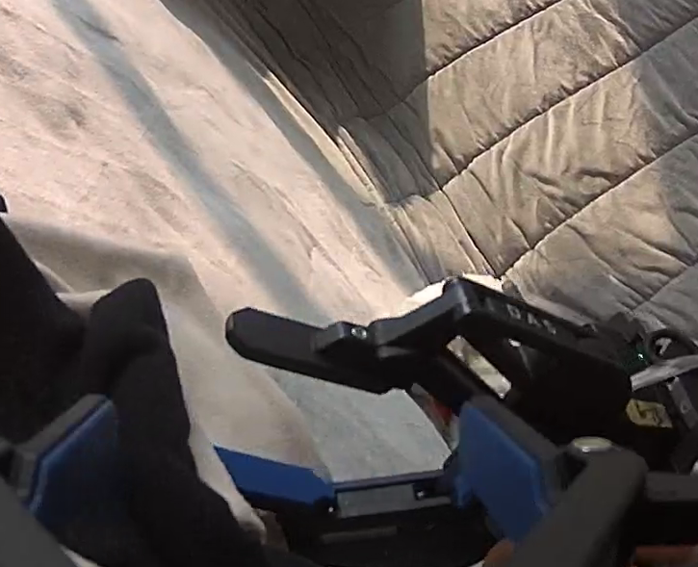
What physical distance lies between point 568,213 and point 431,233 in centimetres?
17.2

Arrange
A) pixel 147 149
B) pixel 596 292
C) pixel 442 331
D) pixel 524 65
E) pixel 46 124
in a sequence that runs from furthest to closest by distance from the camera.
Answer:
pixel 524 65 > pixel 596 292 > pixel 147 149 > pixel 46 124 > pixel 442 331

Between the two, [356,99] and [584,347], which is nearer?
[584,347]

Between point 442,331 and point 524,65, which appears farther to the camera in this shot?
point 524,65

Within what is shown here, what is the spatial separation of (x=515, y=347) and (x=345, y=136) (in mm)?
725

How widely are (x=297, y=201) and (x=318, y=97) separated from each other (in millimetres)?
312

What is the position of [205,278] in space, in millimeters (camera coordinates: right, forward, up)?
(-87, 433, 3)

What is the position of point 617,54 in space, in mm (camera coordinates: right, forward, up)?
(375, 908, 308)

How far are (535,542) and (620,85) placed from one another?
3.065 ft

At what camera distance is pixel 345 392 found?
50.0 cm

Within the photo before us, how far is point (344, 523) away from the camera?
263 mm

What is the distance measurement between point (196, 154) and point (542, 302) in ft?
1.535

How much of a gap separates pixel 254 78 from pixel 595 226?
0.450 meters

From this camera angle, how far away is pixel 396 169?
0.915 m

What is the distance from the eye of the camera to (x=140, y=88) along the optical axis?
1.768 ft

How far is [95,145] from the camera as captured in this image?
0.422 m

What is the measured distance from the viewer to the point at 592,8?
935 millimetres

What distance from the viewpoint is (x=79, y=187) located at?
1.222 feet

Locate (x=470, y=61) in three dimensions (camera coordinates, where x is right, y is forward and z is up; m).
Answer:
(0.170, 0.946, 0.301)

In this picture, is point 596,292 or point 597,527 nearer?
point 597,527

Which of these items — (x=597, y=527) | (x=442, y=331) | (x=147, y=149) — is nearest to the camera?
(x=597, y=527)

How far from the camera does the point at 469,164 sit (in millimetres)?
907

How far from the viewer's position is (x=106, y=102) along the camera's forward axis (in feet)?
1.524
